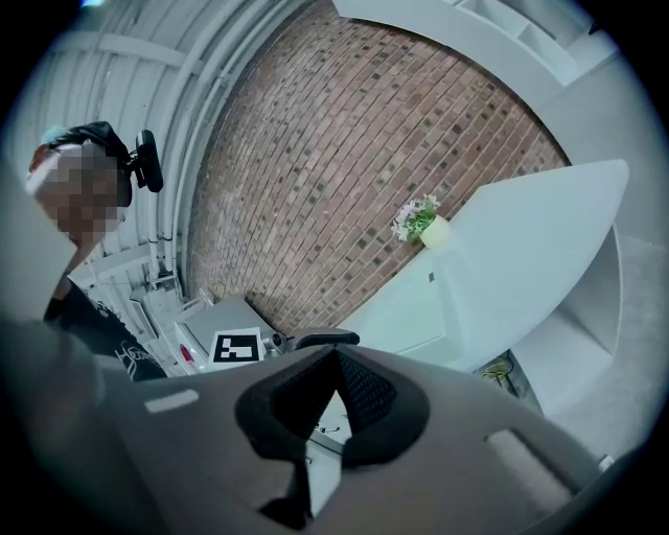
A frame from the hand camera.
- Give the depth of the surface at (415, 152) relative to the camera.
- roughly 55.9 centimetres
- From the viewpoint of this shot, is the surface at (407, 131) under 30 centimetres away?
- no
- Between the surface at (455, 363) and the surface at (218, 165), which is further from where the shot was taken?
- the surface at (218, 165)
